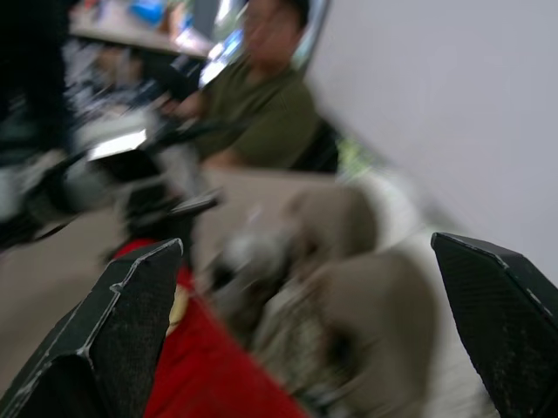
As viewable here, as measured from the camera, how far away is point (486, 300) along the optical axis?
0.075 m

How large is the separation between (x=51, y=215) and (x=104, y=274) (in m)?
0.337

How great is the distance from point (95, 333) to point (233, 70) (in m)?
1.016

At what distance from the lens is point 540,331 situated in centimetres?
6.1

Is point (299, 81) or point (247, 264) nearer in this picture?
point (247, 264)

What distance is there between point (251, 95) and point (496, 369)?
0.931 metres

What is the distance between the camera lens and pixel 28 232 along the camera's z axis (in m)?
0.352

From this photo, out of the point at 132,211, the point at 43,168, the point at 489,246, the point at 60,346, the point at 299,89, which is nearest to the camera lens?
the point at 60,346

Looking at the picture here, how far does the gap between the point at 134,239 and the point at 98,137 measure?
85 millimetres

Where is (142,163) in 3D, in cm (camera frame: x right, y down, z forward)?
(-9.9, -3.4, 24.7)

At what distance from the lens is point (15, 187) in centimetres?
33.5

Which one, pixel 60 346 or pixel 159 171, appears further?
pixel 159 171

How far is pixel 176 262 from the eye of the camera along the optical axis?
0.100 meters

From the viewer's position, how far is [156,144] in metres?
0.258

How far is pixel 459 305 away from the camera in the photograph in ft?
0.289

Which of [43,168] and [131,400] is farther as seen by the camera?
[43,168]

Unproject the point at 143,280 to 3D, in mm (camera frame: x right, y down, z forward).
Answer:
(-31, 16, 77)

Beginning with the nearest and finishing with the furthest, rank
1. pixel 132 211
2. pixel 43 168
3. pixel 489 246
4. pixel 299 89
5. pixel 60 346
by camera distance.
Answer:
pixel 60 346
pixel 489 246
pixel 132 211
pixel 43 168
pixel 299 89

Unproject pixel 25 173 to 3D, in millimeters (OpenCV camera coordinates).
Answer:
(-258, -37, 344)

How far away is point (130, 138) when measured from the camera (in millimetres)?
240

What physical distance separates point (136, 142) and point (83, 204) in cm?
15.5

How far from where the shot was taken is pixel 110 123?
0.270 metres

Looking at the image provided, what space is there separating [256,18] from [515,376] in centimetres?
93.8
